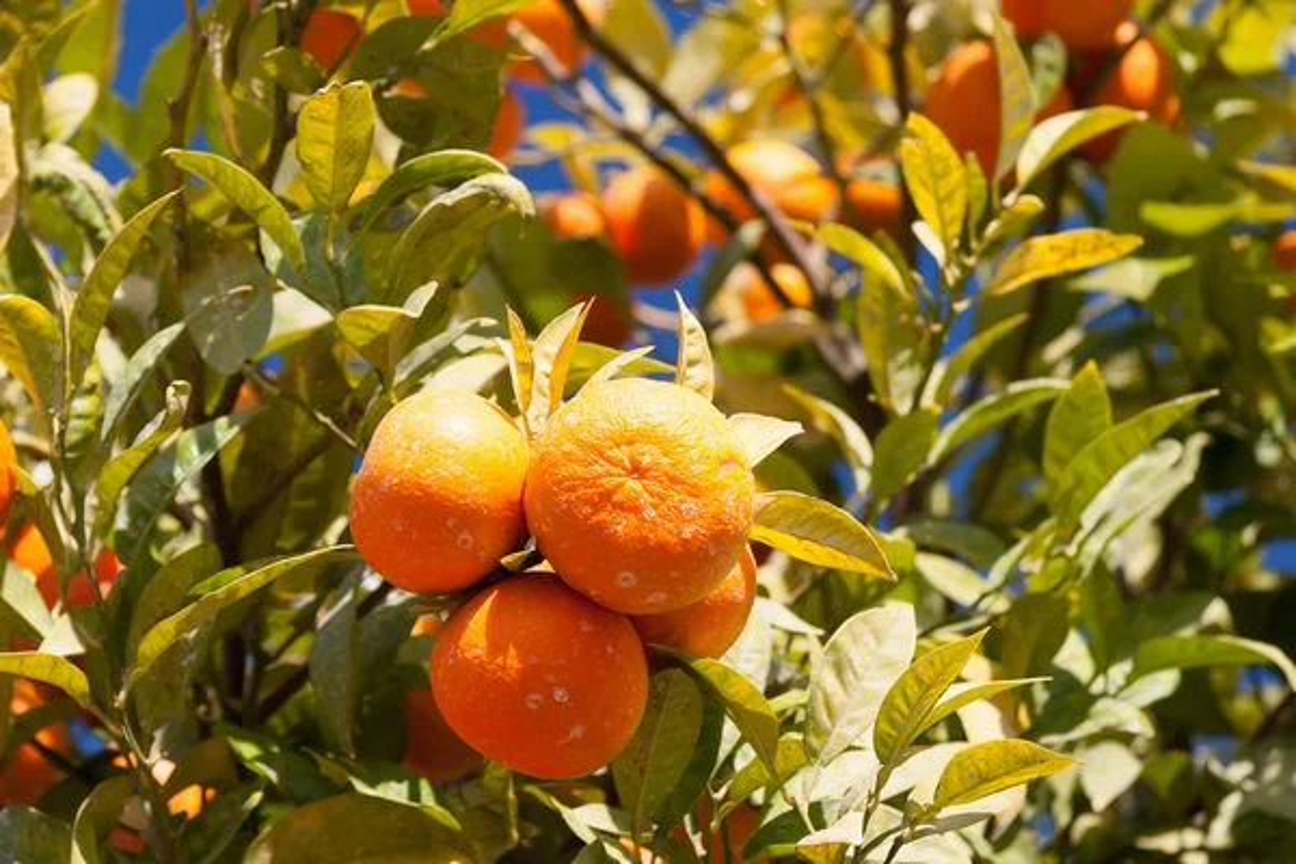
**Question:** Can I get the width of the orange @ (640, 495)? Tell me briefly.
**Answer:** My estimate is 73 mm.

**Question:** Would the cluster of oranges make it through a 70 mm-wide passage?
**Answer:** nope

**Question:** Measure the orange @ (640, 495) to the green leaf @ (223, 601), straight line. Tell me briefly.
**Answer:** About 148 mm apart.

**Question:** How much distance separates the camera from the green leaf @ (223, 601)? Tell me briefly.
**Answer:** It's 831 mm away.

